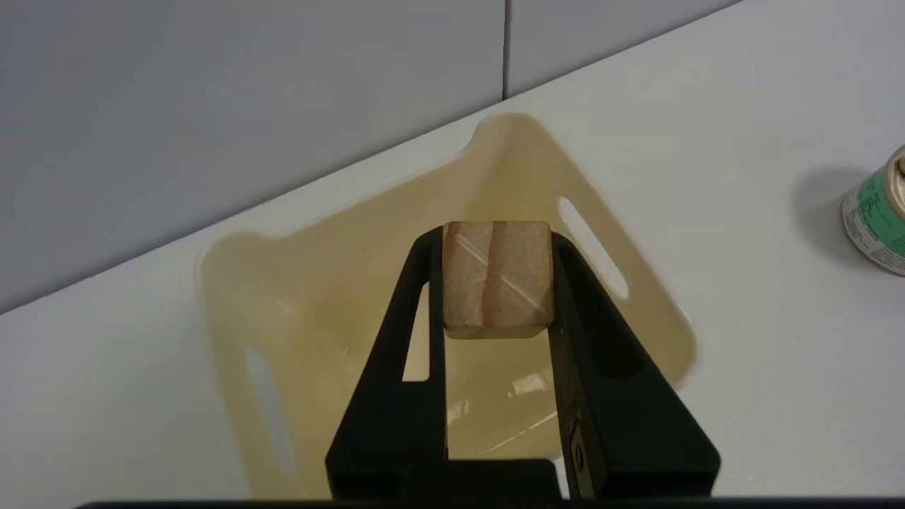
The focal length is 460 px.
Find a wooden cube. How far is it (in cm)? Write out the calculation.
Position in the image: (498, 253)
Edge pixels: (442, 280), (552, 278)
Size in pixels = sqrt((552 - 442)^2 + (280 - 278)^2) = 110 px
Real size ≈ 2.7 cm
Depth = focal length * real size / size in pixels = 460 * 2.7 / 110 = 11.3 cm
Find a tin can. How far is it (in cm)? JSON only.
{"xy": [874, 200], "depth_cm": 23.0}
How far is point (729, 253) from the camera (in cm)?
25.8
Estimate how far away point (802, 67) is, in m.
0.311
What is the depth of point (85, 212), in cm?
24.6
